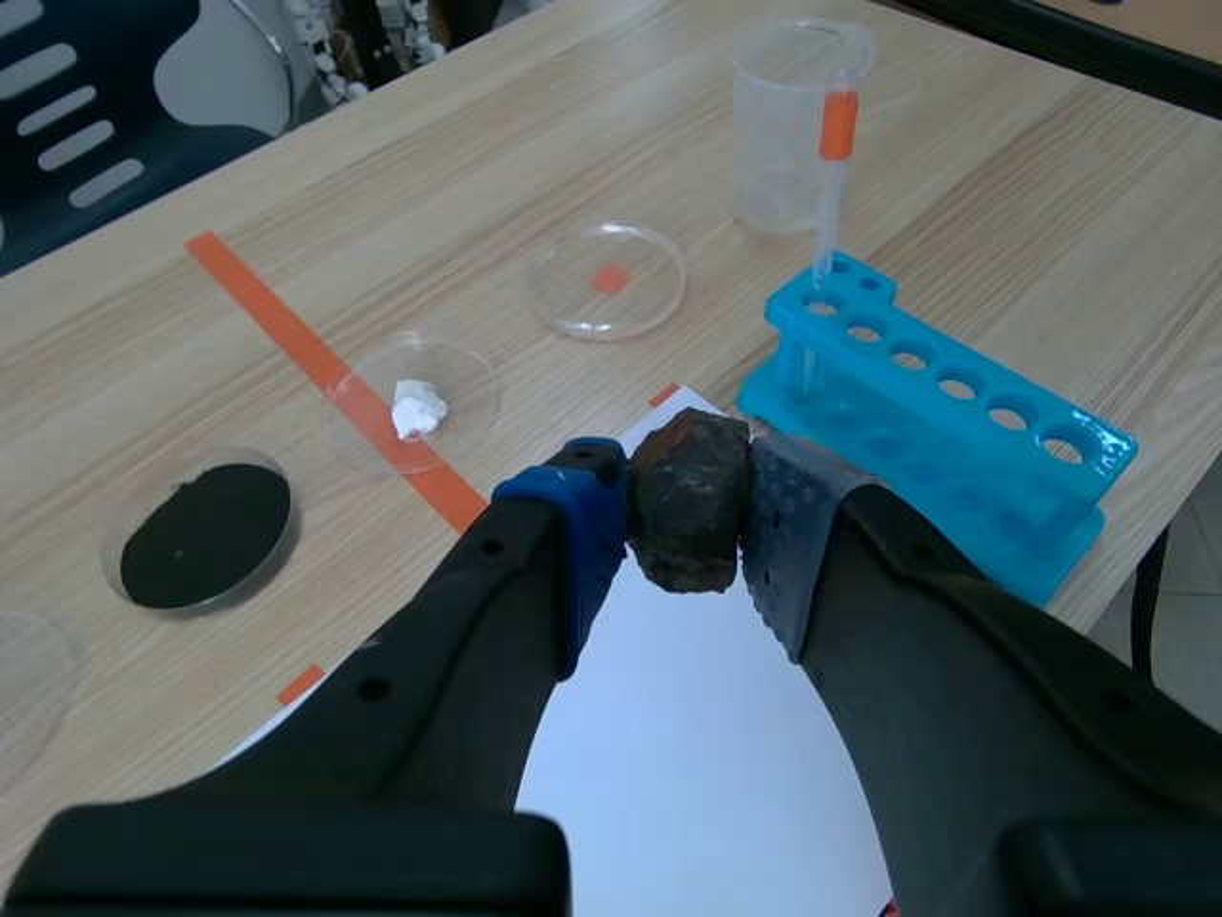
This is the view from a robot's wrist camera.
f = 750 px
Can I get the width of the dark mineral? Give it in cm. -> ~2.2 cm
Can you estimate how long the dark mineral is? Give it in cm. -> ~3.5 cm
